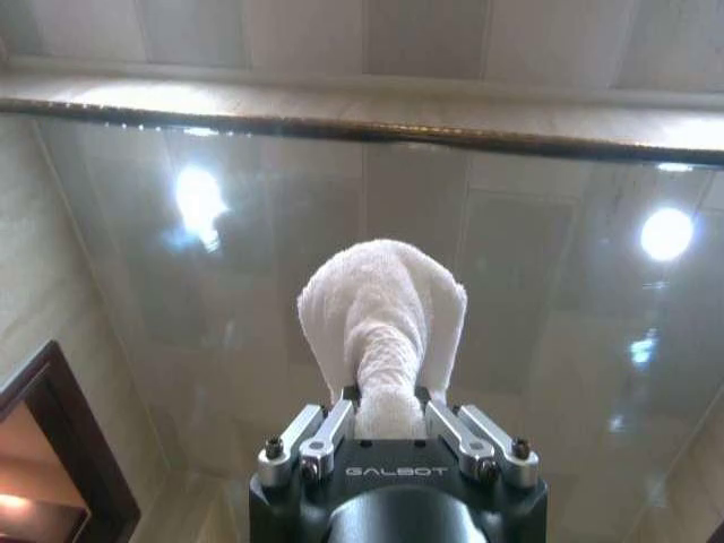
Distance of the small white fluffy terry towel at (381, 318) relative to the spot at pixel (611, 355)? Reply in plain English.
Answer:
The distance from the spot at pixel (611, 355) to the small white fluffy terry towel at (381, 318) is 42.3 inches.
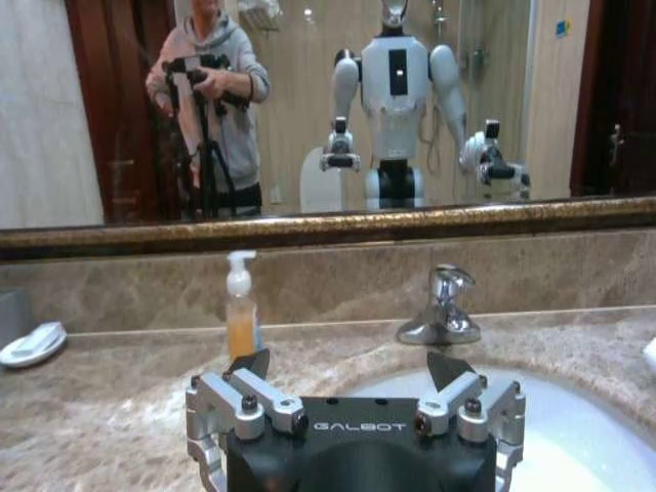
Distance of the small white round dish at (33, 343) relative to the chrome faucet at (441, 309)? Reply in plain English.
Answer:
The distance from the chrome faucet at (441, 309) to the small white round dish at (33, 343) is 24.3 inches.
